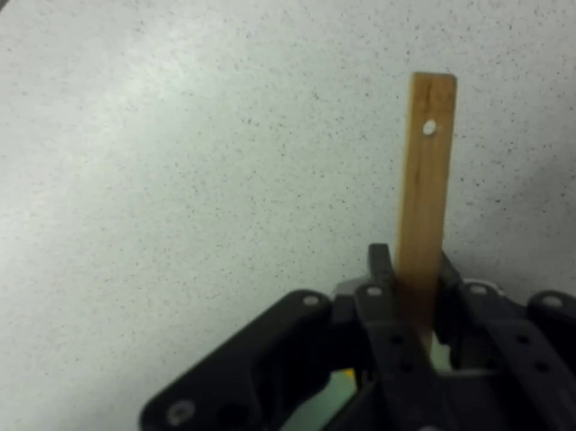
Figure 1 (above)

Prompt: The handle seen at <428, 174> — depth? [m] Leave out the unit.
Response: 0.129

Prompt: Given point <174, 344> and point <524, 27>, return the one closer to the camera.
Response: point <524, 27>

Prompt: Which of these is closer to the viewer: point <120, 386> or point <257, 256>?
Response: point <257, 256>

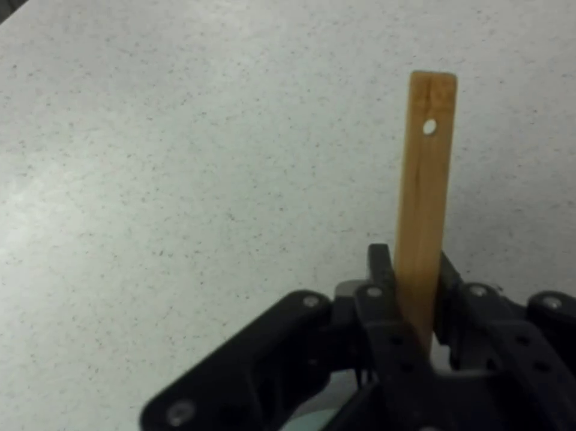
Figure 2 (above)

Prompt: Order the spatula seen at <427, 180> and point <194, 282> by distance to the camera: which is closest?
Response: spatula seen at <427, 180>

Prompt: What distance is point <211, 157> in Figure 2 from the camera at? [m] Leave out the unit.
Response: 0.288

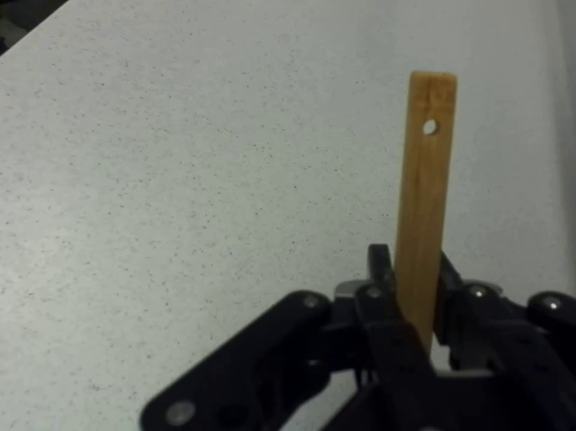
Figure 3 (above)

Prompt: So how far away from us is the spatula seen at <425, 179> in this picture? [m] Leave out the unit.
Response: 0.129

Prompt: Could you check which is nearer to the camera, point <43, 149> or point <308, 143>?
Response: point <43, 149>

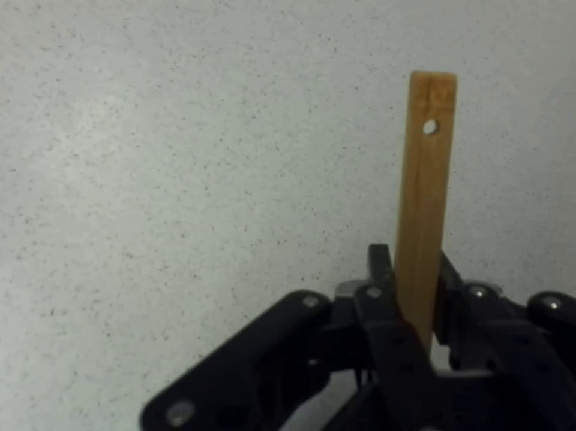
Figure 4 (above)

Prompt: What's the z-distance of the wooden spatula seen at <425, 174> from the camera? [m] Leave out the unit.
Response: 0.128

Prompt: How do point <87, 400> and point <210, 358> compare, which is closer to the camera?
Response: point <210, 358>

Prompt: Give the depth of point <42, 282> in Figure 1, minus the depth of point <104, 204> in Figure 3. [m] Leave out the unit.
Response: 0.078

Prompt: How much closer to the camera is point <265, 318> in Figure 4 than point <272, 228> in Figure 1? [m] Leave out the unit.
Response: 0.214

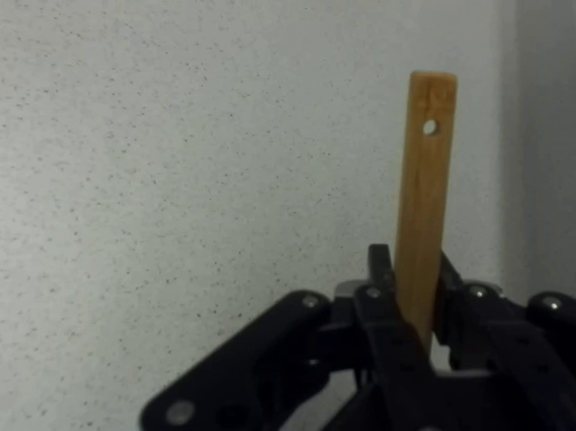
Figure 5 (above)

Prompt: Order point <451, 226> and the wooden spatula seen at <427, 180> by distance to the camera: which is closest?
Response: wooden spatula seen at <427, 180>

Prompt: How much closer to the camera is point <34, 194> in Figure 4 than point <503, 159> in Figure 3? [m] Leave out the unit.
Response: 0.254

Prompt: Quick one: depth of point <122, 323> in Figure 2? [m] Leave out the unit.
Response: 0.290

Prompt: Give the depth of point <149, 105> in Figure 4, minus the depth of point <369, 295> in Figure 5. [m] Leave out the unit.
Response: 0.168

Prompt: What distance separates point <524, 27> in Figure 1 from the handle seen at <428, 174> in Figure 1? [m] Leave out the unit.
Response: 0.183

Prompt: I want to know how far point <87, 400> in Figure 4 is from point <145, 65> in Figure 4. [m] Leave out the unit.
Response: 0.207

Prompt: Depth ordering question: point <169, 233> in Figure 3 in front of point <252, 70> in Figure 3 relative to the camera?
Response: yes

